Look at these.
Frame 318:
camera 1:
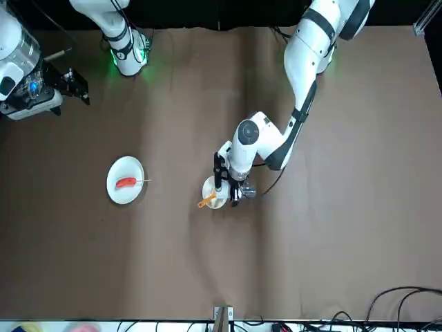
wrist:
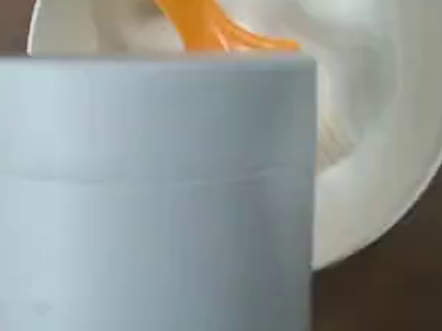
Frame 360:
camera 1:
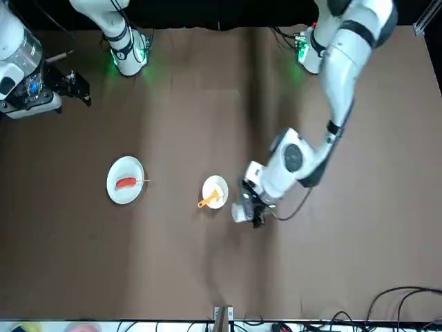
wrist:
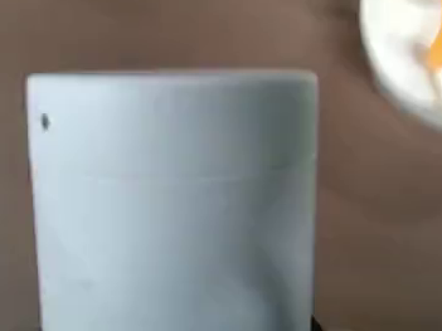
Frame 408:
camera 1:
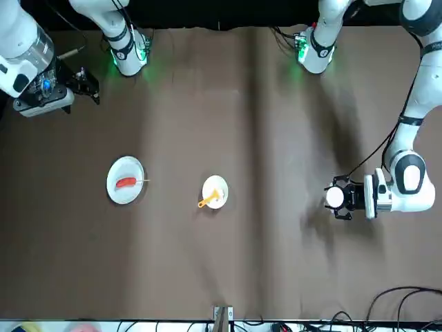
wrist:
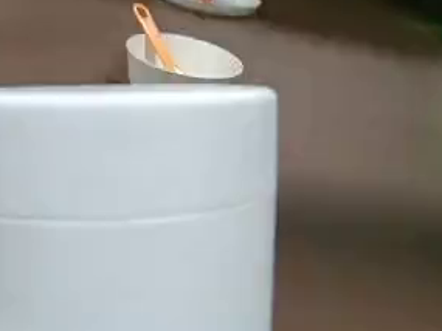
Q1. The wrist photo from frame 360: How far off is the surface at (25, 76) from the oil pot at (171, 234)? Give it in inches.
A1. Roughly 9.4 in.

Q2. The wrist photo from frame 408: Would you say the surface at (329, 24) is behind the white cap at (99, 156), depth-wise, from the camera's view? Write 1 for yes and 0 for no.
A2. 1

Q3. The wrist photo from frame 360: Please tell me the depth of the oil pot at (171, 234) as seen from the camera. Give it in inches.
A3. Close to 3.2 in.

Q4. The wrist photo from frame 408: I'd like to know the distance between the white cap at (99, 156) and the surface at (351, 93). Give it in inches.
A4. Best guess: 28.6 in.

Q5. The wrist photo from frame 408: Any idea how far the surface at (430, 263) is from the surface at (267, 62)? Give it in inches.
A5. Approximately 16.3 in.

